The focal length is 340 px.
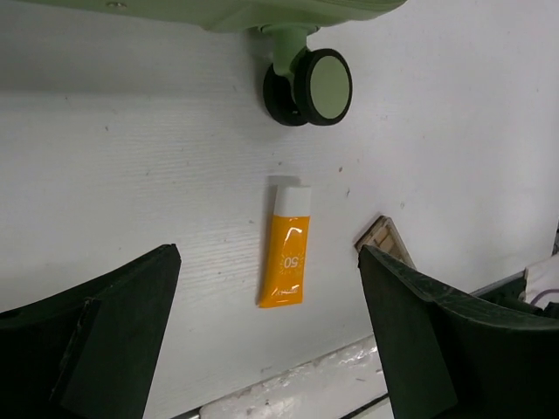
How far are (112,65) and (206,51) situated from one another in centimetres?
6.6

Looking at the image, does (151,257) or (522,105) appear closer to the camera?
(151,257)

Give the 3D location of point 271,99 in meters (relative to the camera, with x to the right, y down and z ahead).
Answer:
(-0.008, -0.090, 0.269)

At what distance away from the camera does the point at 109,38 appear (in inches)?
8.45

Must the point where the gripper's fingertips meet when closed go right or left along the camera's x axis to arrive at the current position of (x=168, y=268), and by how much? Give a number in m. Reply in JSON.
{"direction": "left", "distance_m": 0.040}

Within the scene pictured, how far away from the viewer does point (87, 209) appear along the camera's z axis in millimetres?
228

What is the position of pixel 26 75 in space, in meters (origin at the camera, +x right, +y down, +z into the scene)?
(-0.149, -0.081, 0.197)

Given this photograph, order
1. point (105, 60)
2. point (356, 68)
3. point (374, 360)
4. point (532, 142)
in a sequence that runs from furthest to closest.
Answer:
point (532, 142)
point (374, 360)
point (356, 68)
point (105, 60)

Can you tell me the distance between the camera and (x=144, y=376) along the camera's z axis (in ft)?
0.375

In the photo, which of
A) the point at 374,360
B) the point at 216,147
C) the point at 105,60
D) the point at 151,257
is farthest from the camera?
the point at 374,360

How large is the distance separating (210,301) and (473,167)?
15.30 inches

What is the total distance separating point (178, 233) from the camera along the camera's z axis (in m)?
0.265

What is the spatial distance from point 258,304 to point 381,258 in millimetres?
213

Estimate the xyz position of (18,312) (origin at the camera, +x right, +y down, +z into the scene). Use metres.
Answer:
(-0.060, 0.022, 0.078)

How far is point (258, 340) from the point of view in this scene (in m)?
0.327

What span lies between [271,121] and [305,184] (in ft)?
0.218

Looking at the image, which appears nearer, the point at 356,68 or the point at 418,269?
the point at 356,68

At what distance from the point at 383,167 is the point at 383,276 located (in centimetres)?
27.0

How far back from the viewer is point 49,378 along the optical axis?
0.224 feet

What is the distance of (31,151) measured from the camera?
20.6 cm

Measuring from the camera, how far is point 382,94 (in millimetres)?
346

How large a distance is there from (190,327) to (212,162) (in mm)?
139

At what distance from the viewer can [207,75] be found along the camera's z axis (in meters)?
0.252

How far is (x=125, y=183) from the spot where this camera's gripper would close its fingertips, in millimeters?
141

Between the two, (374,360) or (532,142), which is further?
(532,142)

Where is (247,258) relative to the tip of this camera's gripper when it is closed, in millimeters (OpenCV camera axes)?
(-24, 23, 153)

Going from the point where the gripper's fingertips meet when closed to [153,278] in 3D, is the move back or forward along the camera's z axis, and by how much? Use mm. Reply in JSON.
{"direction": "back", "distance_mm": 27}
